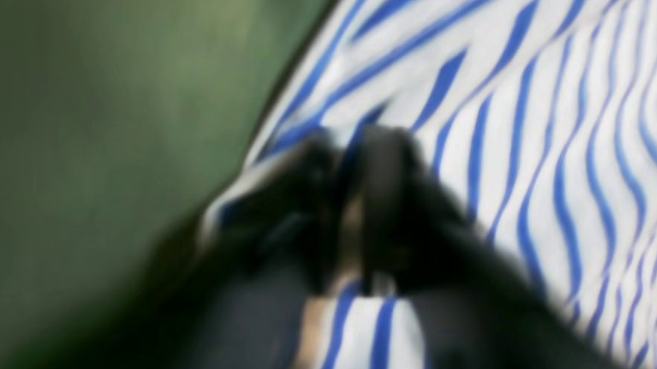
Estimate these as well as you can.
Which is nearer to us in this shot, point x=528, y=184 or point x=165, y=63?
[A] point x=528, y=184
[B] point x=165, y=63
B
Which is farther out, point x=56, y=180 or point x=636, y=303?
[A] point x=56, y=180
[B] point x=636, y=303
B
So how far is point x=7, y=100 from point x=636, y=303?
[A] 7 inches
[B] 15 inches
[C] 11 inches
C
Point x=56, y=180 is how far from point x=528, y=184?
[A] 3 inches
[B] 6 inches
B
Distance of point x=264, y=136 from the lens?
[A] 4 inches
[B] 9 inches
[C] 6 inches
A
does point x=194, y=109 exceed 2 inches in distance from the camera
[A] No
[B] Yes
B
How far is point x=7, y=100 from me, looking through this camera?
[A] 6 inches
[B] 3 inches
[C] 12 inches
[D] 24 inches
B
